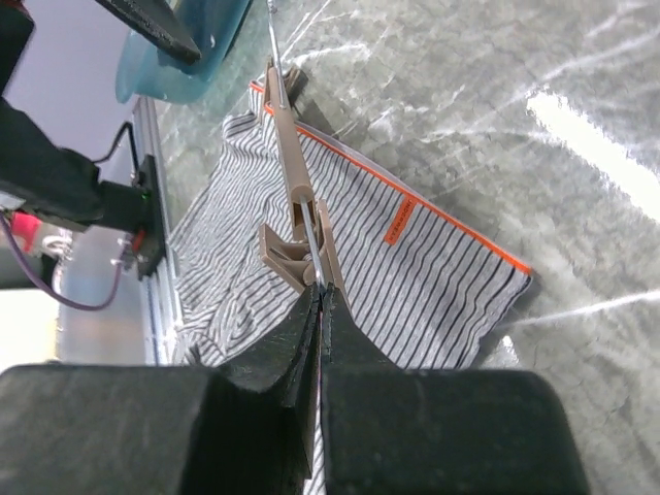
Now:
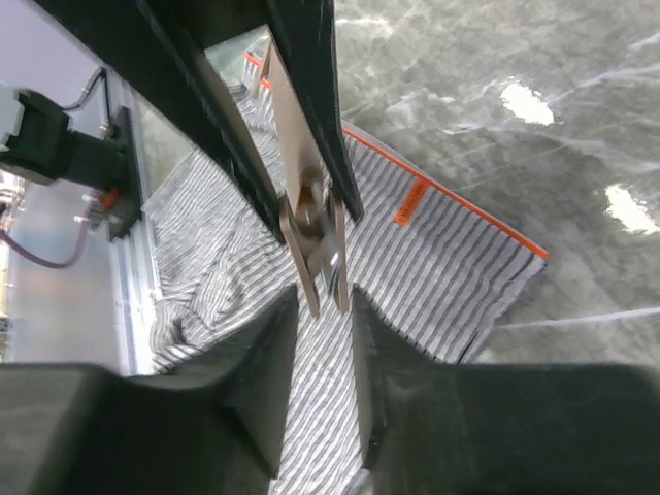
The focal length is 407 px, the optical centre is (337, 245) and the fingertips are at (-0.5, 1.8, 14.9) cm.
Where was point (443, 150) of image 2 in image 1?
[422, 158]
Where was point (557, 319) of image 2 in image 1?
[540, 316]
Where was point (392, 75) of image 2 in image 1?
[372, 94]
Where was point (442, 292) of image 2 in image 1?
[432, 311]
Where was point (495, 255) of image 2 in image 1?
[478, 270]
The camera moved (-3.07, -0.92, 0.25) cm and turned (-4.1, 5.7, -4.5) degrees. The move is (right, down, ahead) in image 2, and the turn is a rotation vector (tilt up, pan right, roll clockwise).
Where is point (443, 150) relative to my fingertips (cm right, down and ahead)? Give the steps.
Match in image 1: (422, 158)
Lens distortion: small
Without the rotation = (422, 158) rotated by (4.1, -5.7, 4.5) degrees = (389, 134)
Shift in x = 389 - 443 = -54 px
Pixels from centre = 389 - 337 = 52 px
Depth = (focal length * move right - pixels from centre * move ahead) / shift = (407 * (-3.07) - 52 * 0.25) / (-54) = (-1249.49 - 13) / (-54) = -1262.49 / (-54) = 23.4 cm
Right of the camera = (x - centre x) * depth / focal length = (443 - 337) * 23.4 / 407 = 6.1 cm
Down from the camera = (y - centre y) * depth / focal length = (150 - 245) * 23.4 / 407 = -5.5 cm
From the fingertips = (right, down, depth) - fingertips = (6.1, -5.5, 23.4) - (-0.5, 1.8, 14.9) = (6.6, -7.3, 8.5) cm
Would the fingertips close on that exact spot? no
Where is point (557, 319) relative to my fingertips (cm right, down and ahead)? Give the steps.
Match in image 1: (540, 316)
Lens distortion: small
Without the rotation = (540, 316) rotated by (4.1, -5.7, 4.5) degrees = (485, 297)
Shift in x = 485 - 557 = -72 px
Pixels from centre = 485 - 337 = 148 px
Depth = (focal length * move right - pixels from centre * move ahead) / shift = (407 * (-3.07) - 148 * 0.25) / (-72) = (-1249.49 - 37) / (-72) = -1286.49 / (-72) = 17.9 cm
Right of the camera = (x - centre x) * depth / focal length = (557 - 337) * 17.9 / 407 = 9.7 cm
Down from the camera = (y - centre y) * depth / focal length = (319 - 245) * 17.9 / 407 = 3.3 cm
From the fingertips = (right, down, depth) - fingertips = (9.7, 3.3, 17.9) - (-0.5, 1.8, 14.9) = (10.2, 1.5, 3.0) cm
Would the fingertips close on that exact spot? no
